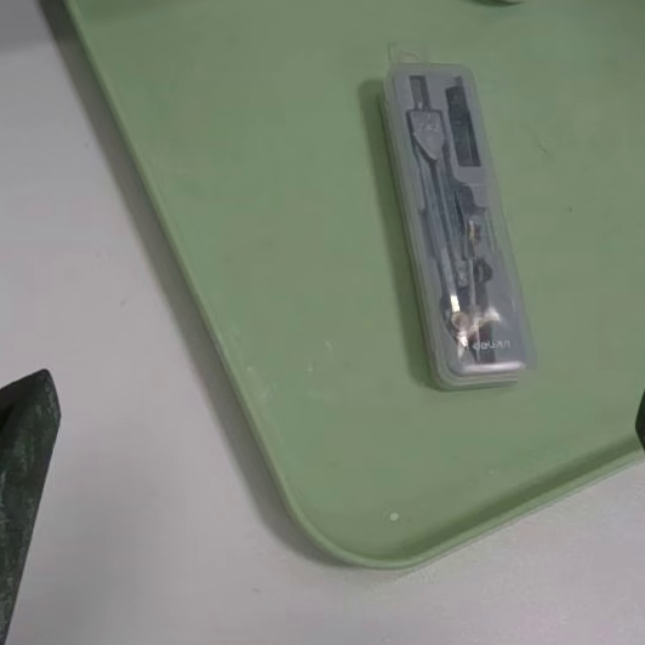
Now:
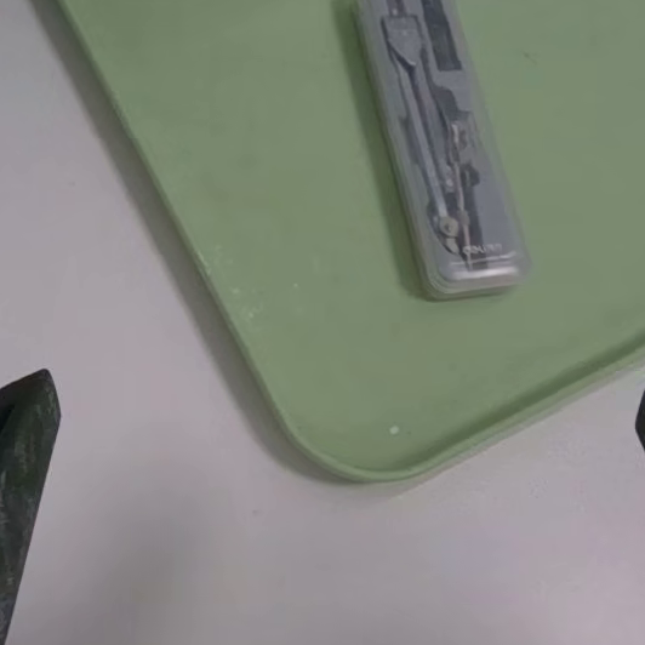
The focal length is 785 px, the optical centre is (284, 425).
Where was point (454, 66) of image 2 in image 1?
[473, 162]
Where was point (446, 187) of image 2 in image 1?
[460, 281]
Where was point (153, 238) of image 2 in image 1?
[172, 312]
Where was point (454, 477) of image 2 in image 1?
[450, 565]
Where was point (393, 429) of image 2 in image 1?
[394, 516]
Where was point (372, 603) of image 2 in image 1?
out of view
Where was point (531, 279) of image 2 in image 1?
[537, 374]
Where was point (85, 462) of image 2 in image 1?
[91, 532]
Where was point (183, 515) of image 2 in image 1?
[184, 591]
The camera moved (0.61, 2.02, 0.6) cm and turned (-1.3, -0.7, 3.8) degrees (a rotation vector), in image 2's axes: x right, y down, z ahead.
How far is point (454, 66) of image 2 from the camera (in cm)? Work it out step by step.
In image 1: (473, 162)
Lens distortion: small
Without the rotation = (473, 162) rotated by (1.3, 0.7, -3.8) degrees = (466, 129)
Shift in y = 129 - 66 = 63 px
Pixels from centre = 129 - 425 = -296 px
Depth = (focal length * move down - pixels from centre * move ahead) / shift = (785 * 2.02 - (-296) * 0.6) / 63 = (1585.7 - (-177.6)) / 63 = 1763.3 / 63 = 28.0 cm
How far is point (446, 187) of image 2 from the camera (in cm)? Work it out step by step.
In image 1: (460, 281)
Lens distortion: small
Without the rotation = (460, 281) rotated by (1.3, 0.7, -3.8) degrees = (460, 250)
Shift in y = 250 - 187 = 63 px
Pixels from centre = 250 - 425 = -175 px
Depth = (focal length * move down - pixels from centre * move ahead) / shift = (785 * 2.02 - (-175) * 0.6) / 63 = (1585.7 - (-105)) / 63 = 1690.7 / 63 = 26.8 cm
